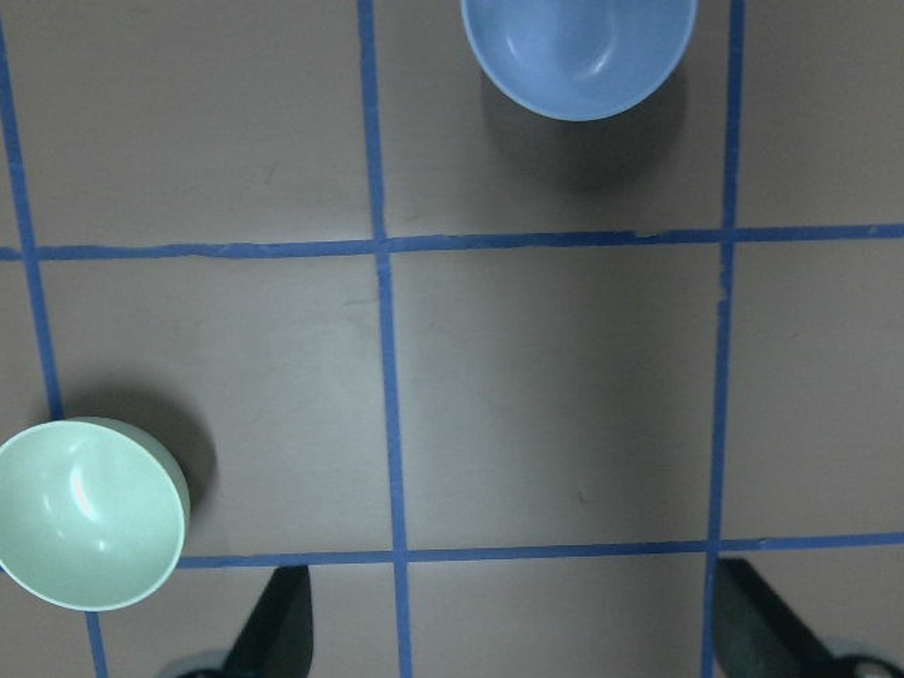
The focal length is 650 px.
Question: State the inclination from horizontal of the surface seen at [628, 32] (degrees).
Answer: 49

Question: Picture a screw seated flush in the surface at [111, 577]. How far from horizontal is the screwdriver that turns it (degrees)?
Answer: 35

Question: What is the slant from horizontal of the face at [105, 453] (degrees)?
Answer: 8

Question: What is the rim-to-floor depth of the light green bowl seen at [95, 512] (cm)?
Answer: 4.2

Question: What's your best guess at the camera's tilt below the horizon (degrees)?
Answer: 78

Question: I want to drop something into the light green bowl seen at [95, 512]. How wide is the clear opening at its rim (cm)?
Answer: 12.5

